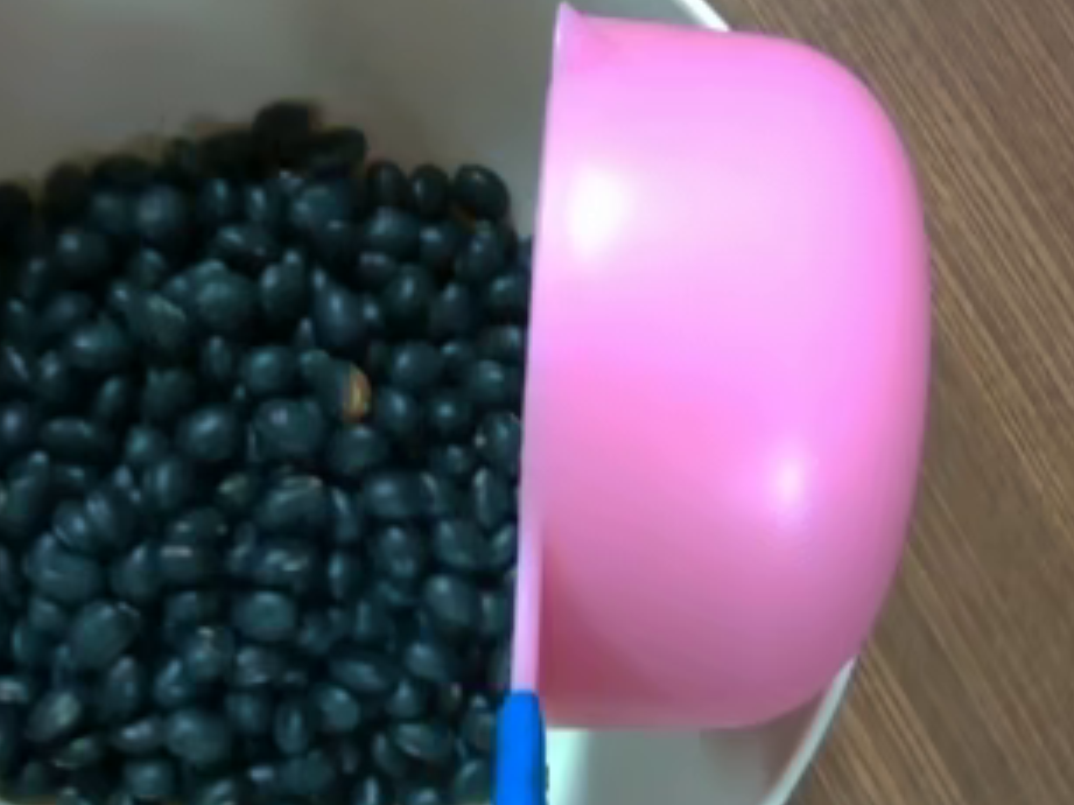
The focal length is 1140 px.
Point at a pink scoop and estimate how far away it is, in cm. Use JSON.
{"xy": [729, 267], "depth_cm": 10.2}
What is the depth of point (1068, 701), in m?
0.258
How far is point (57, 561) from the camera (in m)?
0.172
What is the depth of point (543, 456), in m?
0.102
